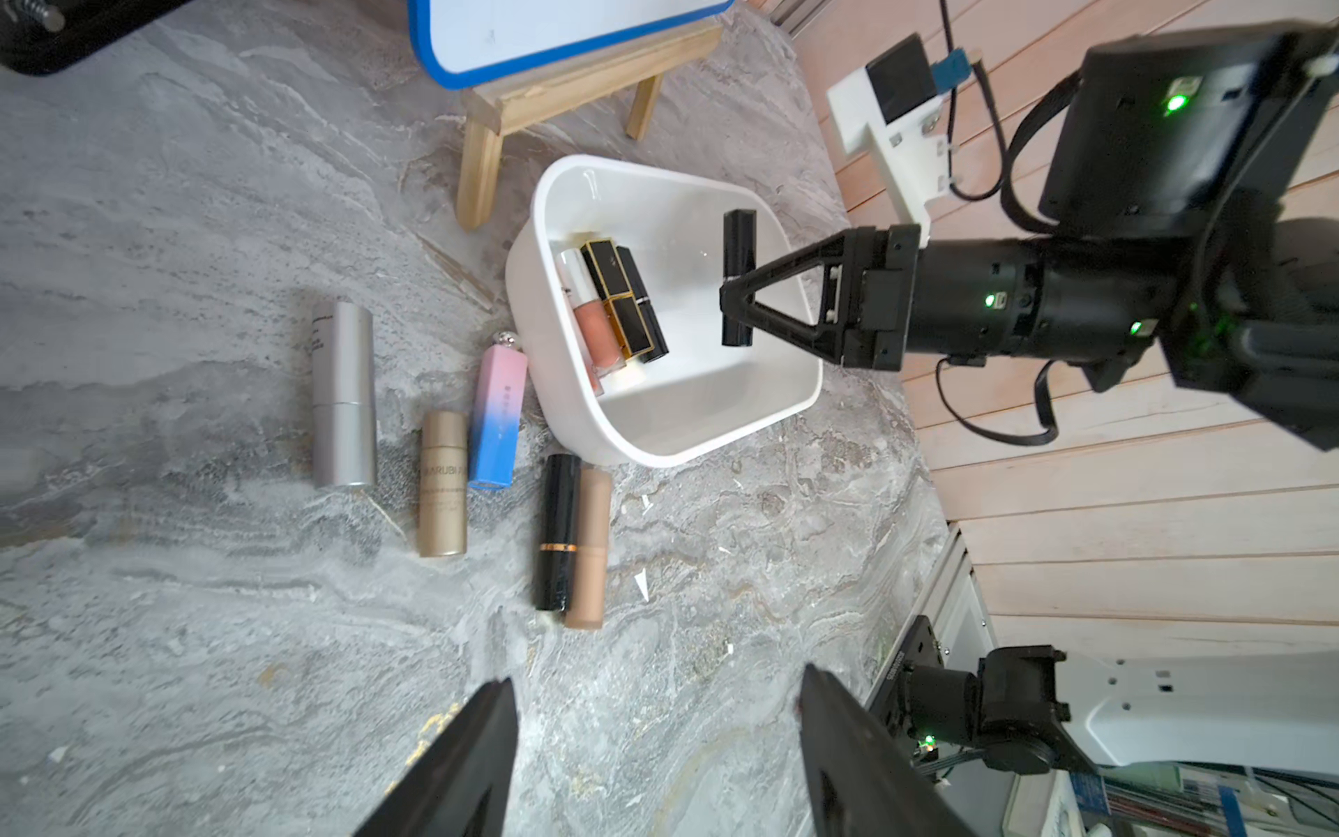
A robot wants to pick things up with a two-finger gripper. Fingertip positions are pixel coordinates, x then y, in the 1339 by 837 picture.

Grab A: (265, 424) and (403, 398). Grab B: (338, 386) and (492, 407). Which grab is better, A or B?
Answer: A

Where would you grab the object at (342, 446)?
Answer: [[276, 398], [395, 402]]

